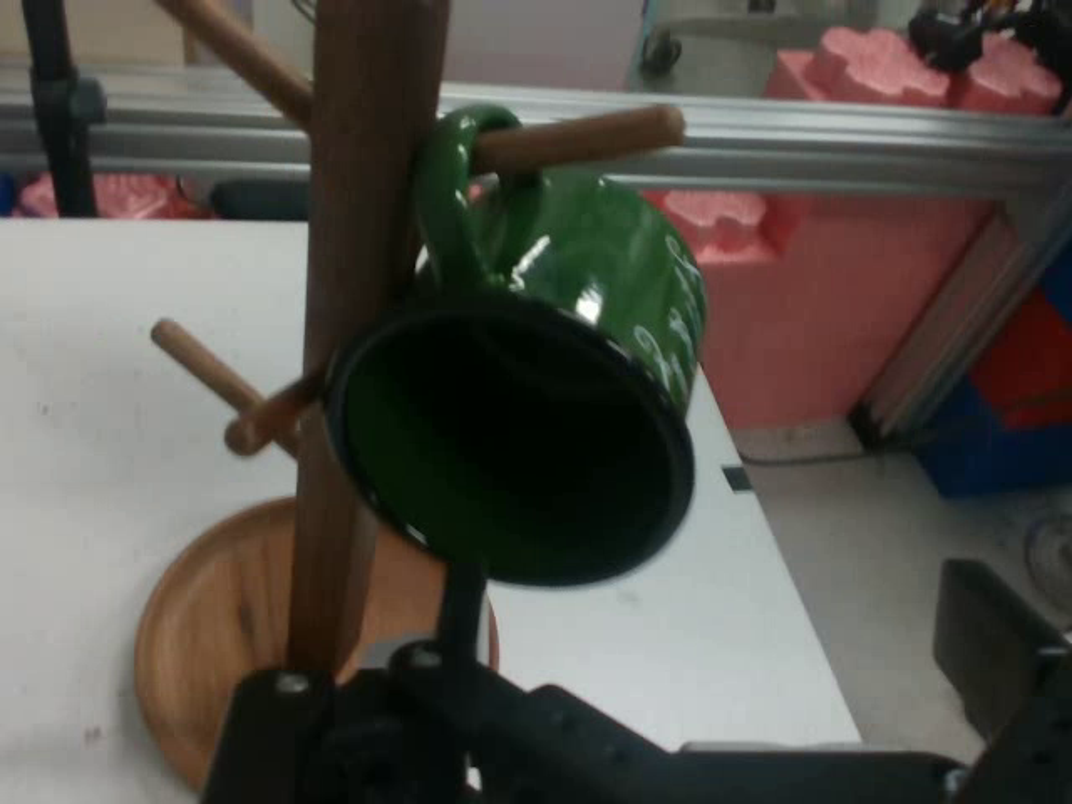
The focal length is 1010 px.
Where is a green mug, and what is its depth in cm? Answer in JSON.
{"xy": [508, 411], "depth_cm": 31.3}
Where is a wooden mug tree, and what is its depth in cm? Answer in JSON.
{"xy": [322, 560], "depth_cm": 35.9}
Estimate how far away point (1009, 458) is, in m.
1.359
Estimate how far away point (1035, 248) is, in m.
1.159
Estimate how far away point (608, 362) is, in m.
0.220
